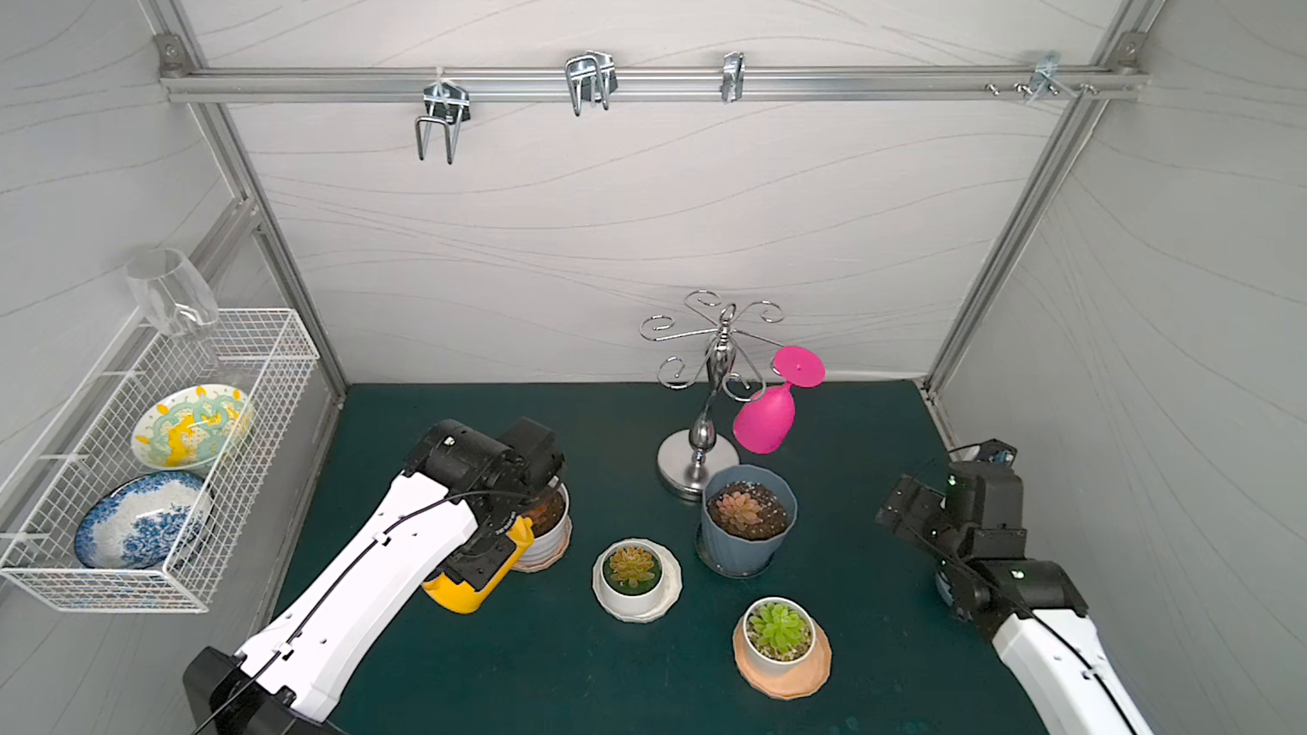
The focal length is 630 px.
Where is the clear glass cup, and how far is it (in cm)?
(158, 276), 64.7 cm
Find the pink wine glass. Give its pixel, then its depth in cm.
(761, 424), 96.7 cm
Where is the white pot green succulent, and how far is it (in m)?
(778, 638), 0.805 m
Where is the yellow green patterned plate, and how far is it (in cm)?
(196, 426), 72.4 cm
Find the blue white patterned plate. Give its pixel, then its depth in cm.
(135, 524), 63.8 cm
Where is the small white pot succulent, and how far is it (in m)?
(639, 581), 0.895 m
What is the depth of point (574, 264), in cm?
107.4
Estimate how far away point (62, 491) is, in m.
0.604
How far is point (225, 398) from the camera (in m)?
0.715
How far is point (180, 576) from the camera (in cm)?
56.1
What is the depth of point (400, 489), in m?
0.494
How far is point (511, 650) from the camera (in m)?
0.897
